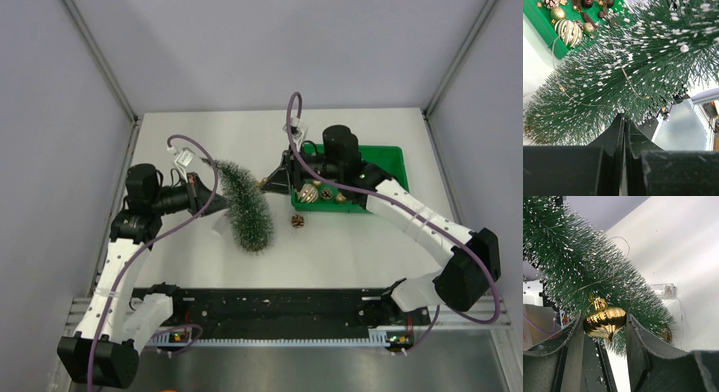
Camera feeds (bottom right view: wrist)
<question>The gold ribbed ornament at (606,324) — depth in cm? Digits only.</question>
<answer>12.9</answer>
<question>Distance from the point at (564,299) to the gold ribbed ornament at (606,324) in cm? Digits only.</question>
<answer>6.9</answer>
<question>The point at (539,317) — depth in cm? Digits only.</question>
<answer>65.6</answer>
